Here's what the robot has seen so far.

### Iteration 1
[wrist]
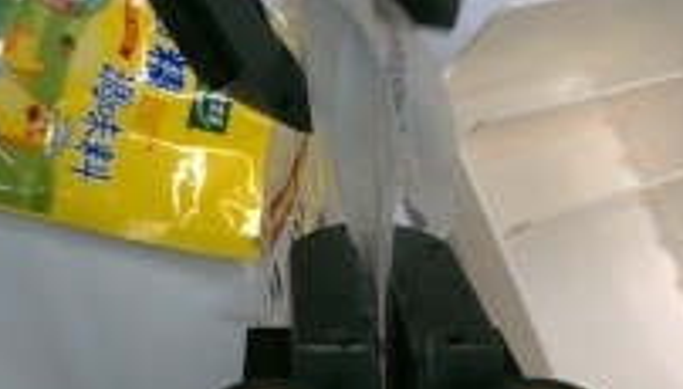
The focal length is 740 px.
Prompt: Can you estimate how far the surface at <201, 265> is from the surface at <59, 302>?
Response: 6.4 cm

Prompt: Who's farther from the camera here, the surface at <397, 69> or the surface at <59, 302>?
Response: The surface at <59, 302>

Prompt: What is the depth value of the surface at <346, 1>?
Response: 16.5 cm

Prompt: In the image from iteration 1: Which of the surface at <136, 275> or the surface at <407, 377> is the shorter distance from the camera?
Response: The surface at <407, 377>


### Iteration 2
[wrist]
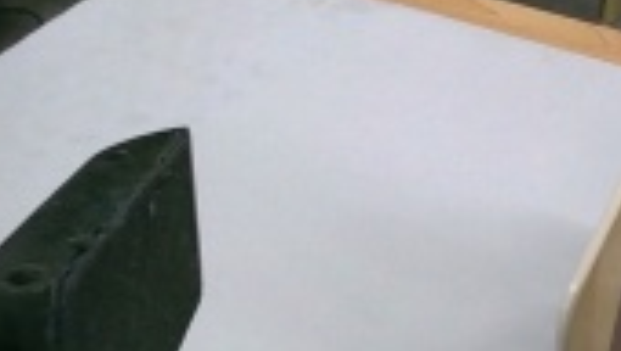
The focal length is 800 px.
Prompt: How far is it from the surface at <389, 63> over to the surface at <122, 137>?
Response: 13.8 cm

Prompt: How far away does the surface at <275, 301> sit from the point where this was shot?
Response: 30.8 cm

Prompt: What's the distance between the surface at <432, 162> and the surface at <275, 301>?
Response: 9.8 cm

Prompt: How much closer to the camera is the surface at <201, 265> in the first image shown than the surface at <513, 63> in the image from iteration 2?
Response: 6.8 cm

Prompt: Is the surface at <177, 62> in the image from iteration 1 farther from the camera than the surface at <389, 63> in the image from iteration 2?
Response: No

